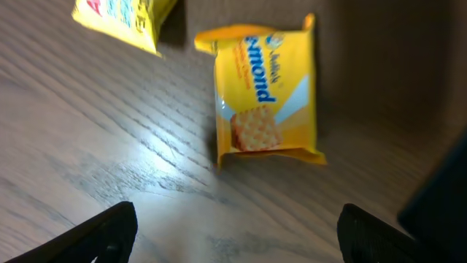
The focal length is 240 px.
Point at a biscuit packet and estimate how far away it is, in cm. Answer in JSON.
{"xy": [265, 76], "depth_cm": 11.3}
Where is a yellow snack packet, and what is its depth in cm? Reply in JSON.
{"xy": [128, 19], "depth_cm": 10.9}
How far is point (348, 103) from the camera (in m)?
0.138
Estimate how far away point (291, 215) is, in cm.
15.4
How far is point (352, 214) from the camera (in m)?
0.085
